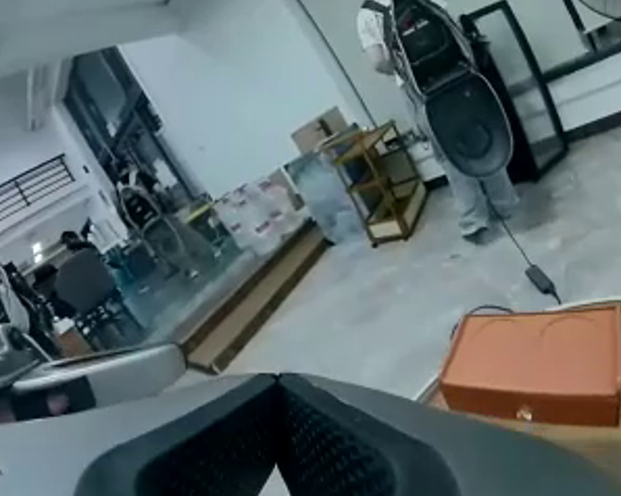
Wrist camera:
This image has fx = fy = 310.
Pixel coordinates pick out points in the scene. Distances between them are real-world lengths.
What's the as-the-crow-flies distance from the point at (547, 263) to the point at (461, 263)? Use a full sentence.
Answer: The 3D distance between the point at (547, 263) and the point at (461, 263) comes to 0.42 m.
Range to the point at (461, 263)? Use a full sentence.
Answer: The z-distance from the camera to the point at (461, 263) is 1.53 m.
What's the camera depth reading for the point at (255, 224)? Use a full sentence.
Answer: The point at (255, 224) lies at roughly 2.85 m from the camera.
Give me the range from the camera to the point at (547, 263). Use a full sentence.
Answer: The point at (547, 263) lies at roughly 1.18 m from the camera.
